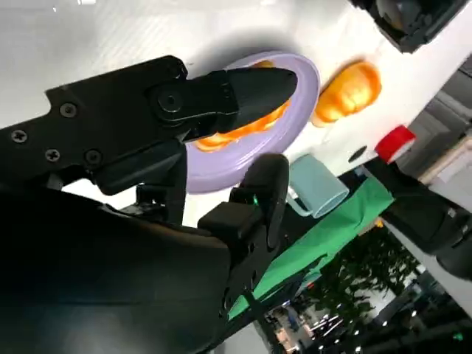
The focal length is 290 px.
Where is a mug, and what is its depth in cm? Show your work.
Pixel: (318, 188)
Edges: (292, 207), (328, 170)
Size in the image = sqrt((328 - 292)^2 + (207 - 170)^2) = 52 px
Physical size ≈ 9.0 cm
Distance from the camera = focal length * physical size / size in the image = 290 * 9.0 / 52 = 50.2 cm
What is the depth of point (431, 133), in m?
2.06
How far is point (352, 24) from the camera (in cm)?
31.1
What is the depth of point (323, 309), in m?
4.16
